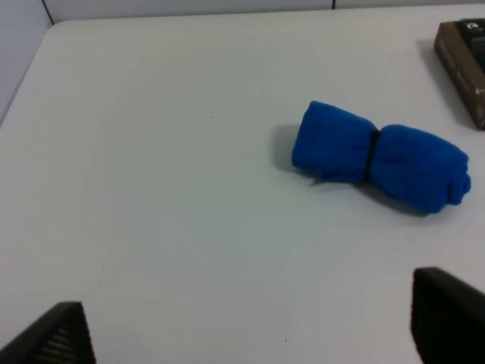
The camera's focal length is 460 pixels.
**Question:** Need the farther of the brown box and the blue towel from the camera.
A: the brown box
B: the blue towel
**Answer:** A

**Question:** Measure the width of the blue towel from the image.
A: 2.7 cm
B: 5.7 cm
**Answer:** B

**Question:** How long would the blue towel be if I held it up to a ruler?
A: 15.7 cm
B: 58.3 cm
C: 30.2 cm
D: 112.5 cm
**Answer:** A

